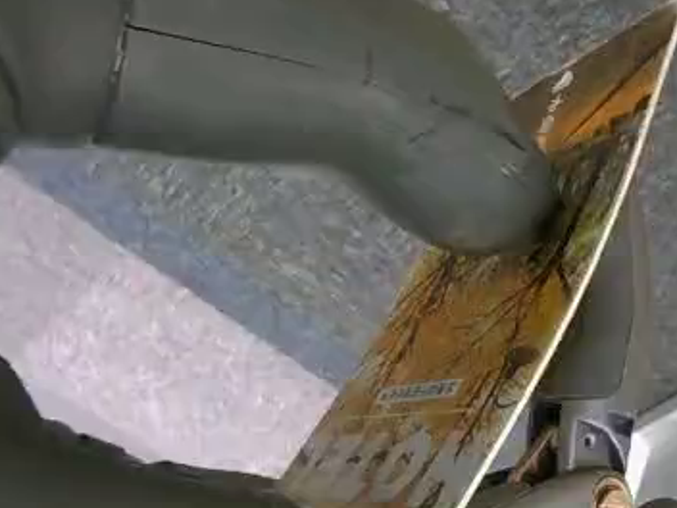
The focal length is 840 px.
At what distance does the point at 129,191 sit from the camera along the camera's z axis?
1188 mm

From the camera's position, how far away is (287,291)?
48.81 inches

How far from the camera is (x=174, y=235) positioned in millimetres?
1227

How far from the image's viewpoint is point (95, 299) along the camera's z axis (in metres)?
1.377

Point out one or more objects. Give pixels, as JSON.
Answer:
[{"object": "card", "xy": [499, 289]}]

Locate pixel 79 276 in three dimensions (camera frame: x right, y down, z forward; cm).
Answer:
(-37.3, 3.7, 134.6)

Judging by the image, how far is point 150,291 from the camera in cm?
132.9

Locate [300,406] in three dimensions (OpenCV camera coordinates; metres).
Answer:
(-0.058, 0.260, 1.436)

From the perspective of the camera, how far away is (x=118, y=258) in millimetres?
1293

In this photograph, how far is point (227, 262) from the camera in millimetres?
1233

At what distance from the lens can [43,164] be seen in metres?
1.201

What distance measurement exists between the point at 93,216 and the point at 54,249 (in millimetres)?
113

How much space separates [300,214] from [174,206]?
17.9cm

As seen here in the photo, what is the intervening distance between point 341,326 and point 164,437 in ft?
1.792
